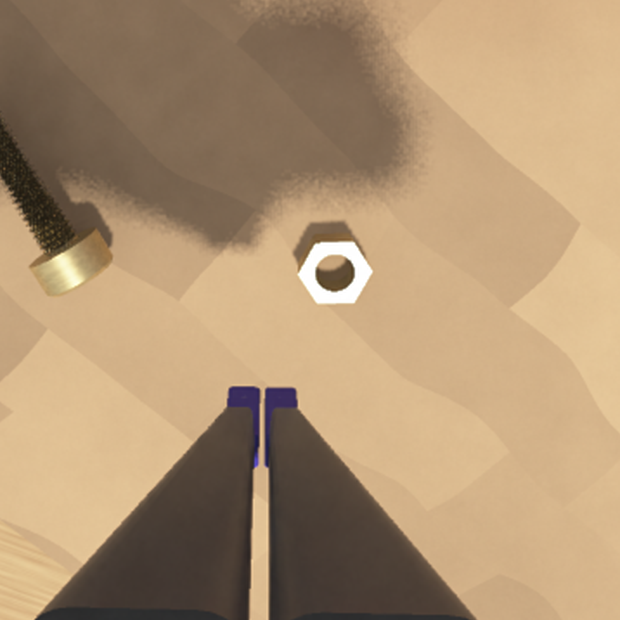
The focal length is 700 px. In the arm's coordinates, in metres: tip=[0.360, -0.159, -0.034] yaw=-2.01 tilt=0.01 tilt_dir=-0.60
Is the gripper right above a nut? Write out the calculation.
Nut: pixel (338, 286)
Where the gripper would land: (263, 303)
Gap right in the picture: about 0.023 m
Gap up in the picture: about 0.009 m
Picture right, in the arm's axes = (cos(yaw), sin(yaw)) = (cos(-2.01), sin(-2.01)) = (-0.425, -0.905)
Picture up, in the arm's axes = (-sin(yaw), cos(yaw)) = (0.905, -0.425)
Move = gap right * picture right + gap up * picture up = 0.023 * (-0.425, -0.905) + 0.009 * (0.905, -0.425) = (-0.002, -0.025) m
Target = tip + move = (0.360, -0.159) + (-0.002, -0.025) = (0.358, -0.184) m
Distance to move = sqrt((-0.002)^2 + (-0.025)^2) = 0.025 m
Lined up (within 0.02 m)? 0.025 >= 0.02, so no
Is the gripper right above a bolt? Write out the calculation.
Bolt: pixel (45, 219)
Where the gripper would land: (263, 303)
Gap right in the picture: about -0.065 m
Gap up in the picture: about 0.032 m
Picture right, in the arm's axes = (cos(yaw), sin(yaw)) = (cos(-2.01), sin(-2.01)) = (-0.425, -0.905)
Picture up, in the arm's axes = (-sin(yaw), cos(yaw)) = (0.905, -0.425)
Move = gap right * picture right + gap up * picture up = -0.065 * (-0.425, -0.905) + 0.032 * (0.905, -0.425) = (0.057, 0.045) m
Target = tip + move = (0.360, -0.159) + (0.057, 0.045) = (0.417, -0.114) m
Distance to move = sqrt(0.057^2 + 0.045^2) = 0.073 m
Lined up (within 0.02 m)? 0.073 >= 0.02, so no
